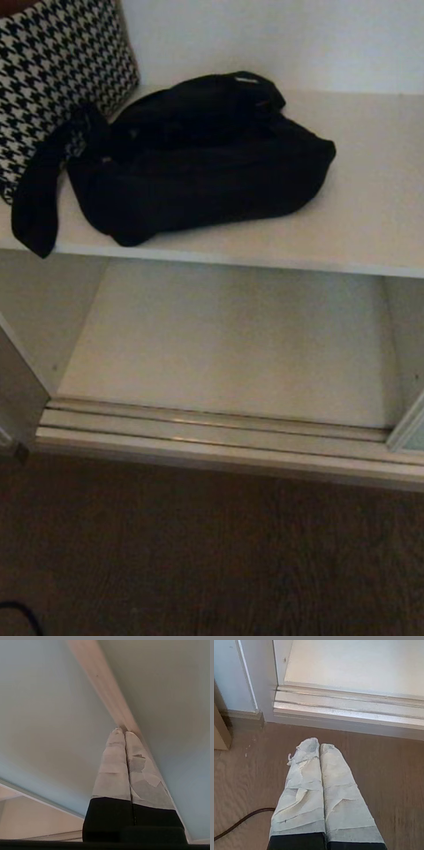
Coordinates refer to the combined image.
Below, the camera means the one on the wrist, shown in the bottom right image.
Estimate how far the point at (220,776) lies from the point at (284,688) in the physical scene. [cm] 33.6 cm.
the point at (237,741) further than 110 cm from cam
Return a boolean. False
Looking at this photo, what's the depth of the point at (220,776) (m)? 0.717 m.
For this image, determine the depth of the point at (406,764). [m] 0.796 m.
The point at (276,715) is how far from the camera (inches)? 31.4 in.
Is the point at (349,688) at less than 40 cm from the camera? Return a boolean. False
